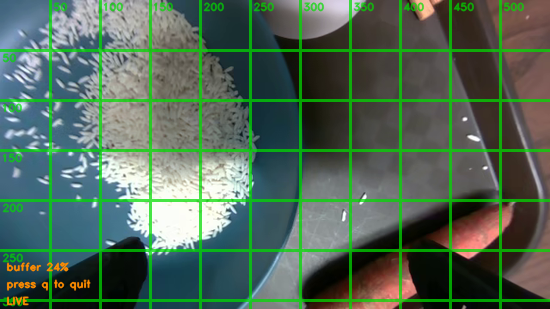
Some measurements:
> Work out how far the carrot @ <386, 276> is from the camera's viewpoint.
Roughly 15cm
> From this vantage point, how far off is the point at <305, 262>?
Roughly 17cm
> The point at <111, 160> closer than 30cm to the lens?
Yes
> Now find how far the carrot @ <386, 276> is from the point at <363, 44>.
Roughly 13cm
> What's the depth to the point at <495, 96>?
Roughly 14cm
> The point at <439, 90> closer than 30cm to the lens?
Yes
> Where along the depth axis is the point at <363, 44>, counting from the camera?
Roughly 15cm
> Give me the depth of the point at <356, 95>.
Roughly 15cm
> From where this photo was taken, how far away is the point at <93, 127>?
Roughly 16cm
